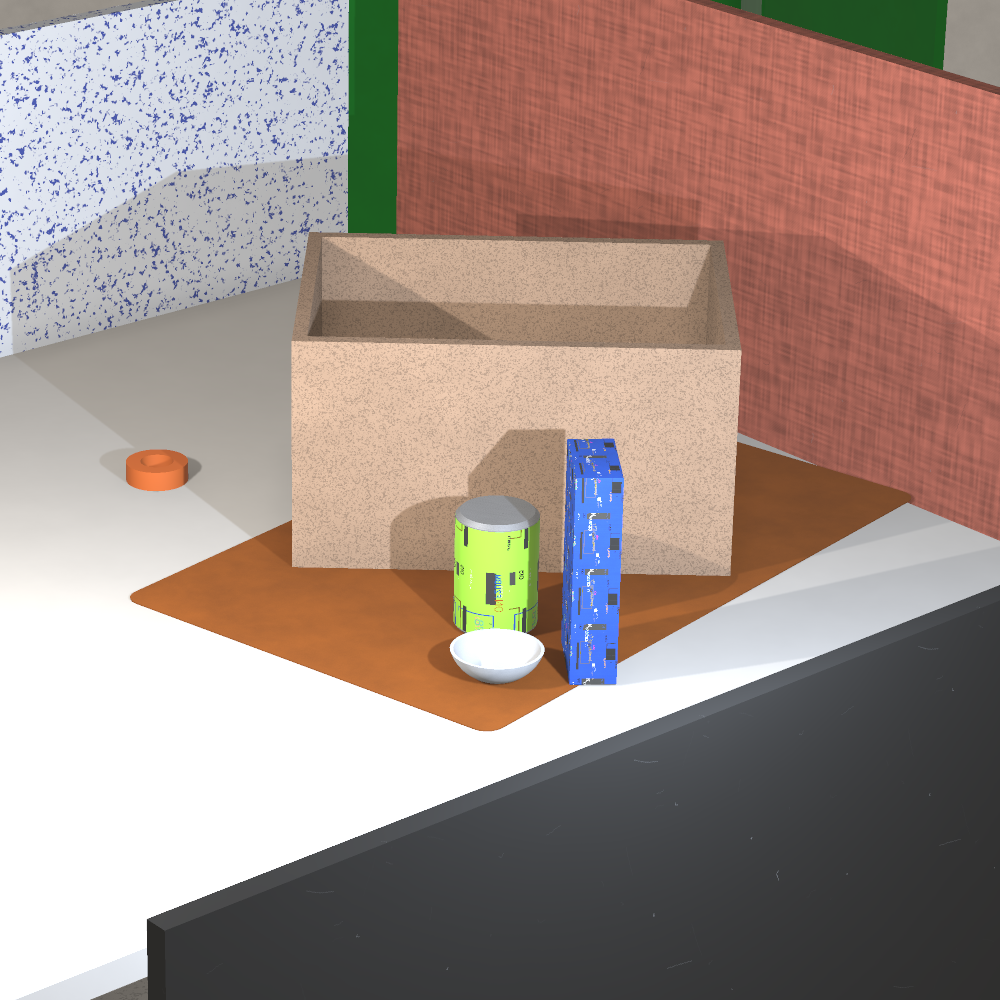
What distance separates the can at pixel (x=496, y=564) from the camera, in feet? No need to be exact.
Answer: 10 feet
Estimate depth: the bowl at pixel (x=497, y=654). [feet] No need to be exact.
Answer: 10 feet
distance from camera to the spot at (x=681, y=901), in feet? No need to be exact.
Answer: 9 feet
What is the distance between the camera and the box at pixel (x=592, y=561), in feet? No need to be exact.
Answer: 10 feet
Along the viewing direction, how far away is the spot at (x=495, y=330), in feet? No need to be exact.
Answer: 12 feet
What distance is the spot at (x=321, y=620) from the camera at, in feet? No need to be exact.
Answer: 10 feet
